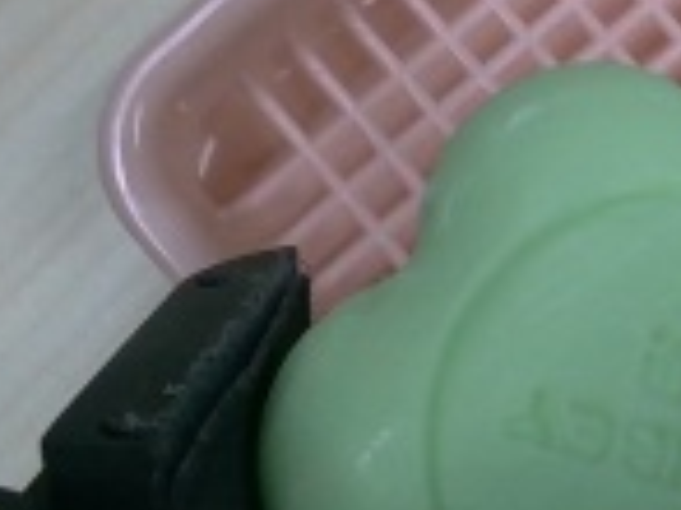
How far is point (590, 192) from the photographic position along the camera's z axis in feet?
0.239

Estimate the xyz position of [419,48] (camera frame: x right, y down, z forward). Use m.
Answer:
(0.014, -0.035, 0.173)

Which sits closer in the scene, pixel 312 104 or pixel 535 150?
pixel 535 150

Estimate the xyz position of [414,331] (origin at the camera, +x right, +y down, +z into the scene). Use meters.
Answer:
(0.006, 0.006, 0.075)

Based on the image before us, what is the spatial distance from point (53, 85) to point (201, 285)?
11.2 centimetres

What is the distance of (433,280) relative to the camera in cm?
7.6

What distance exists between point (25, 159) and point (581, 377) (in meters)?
0.145

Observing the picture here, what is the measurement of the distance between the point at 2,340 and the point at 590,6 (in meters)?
0.119

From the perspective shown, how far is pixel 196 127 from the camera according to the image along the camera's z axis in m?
0.166

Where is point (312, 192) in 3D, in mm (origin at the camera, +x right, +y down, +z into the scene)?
(-4, -11, 175)

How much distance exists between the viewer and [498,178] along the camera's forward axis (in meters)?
0.076

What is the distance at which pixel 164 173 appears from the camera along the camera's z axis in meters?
0.160

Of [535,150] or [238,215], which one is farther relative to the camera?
[238,215]

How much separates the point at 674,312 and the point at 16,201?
148 mm

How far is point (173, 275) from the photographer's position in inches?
6.13

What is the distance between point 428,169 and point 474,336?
102mm

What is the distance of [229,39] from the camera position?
16.1 centimetres

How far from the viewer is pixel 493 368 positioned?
72mm

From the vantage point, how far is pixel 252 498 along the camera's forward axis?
0.083 metres

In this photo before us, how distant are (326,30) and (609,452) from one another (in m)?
0.111

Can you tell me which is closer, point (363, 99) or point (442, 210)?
point (442, 210)
